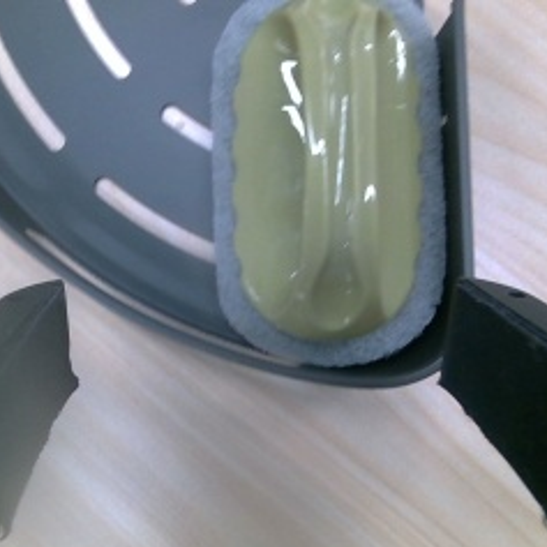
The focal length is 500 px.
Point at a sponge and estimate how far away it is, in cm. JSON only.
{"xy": [333, 317], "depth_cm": 15.6}
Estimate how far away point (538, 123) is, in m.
0.191
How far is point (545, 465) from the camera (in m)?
0.073
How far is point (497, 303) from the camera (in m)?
0.083
